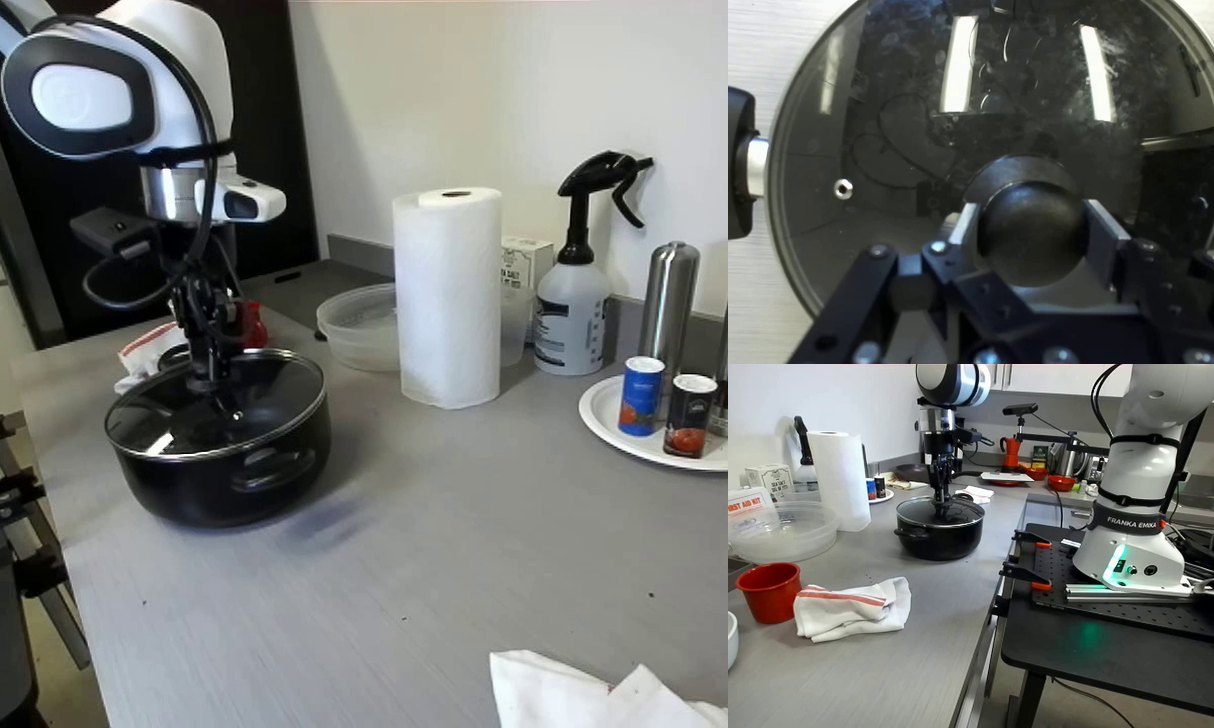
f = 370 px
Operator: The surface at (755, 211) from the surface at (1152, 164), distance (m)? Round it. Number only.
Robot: 0.30
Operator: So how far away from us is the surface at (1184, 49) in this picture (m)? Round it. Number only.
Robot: 0.18
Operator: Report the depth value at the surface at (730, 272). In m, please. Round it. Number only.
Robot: 0.32
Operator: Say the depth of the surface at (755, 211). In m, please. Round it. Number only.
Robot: 0.31
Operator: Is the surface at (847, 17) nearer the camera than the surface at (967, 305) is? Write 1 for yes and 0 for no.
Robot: 0
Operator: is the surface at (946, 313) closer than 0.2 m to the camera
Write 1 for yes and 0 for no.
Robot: 1
